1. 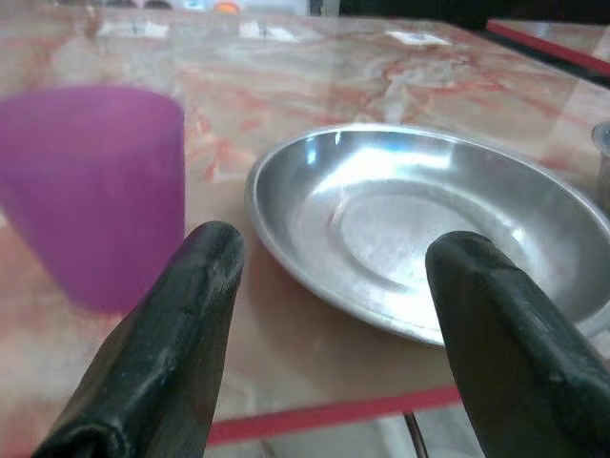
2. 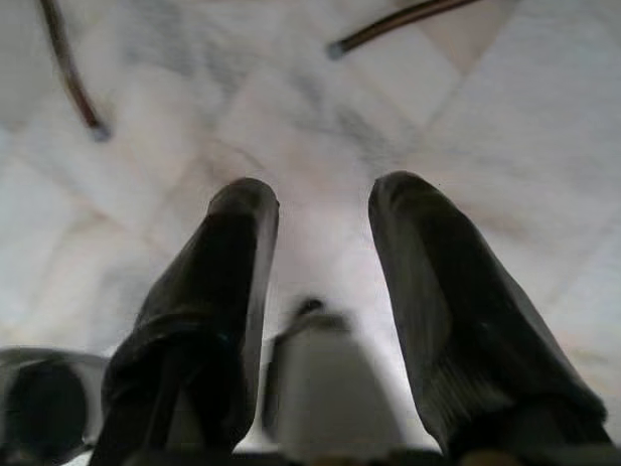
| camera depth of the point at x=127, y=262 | 0.668 metres |
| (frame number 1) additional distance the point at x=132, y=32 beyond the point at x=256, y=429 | 0.462 metres |
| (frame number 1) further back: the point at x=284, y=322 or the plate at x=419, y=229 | the plate at x=419, y=229 |
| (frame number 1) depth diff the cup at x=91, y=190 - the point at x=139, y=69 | -0.326 metres |
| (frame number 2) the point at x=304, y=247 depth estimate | 0.660 metres |
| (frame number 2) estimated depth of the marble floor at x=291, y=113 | 0.656 metres |
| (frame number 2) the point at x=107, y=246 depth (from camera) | 0.670 metres |
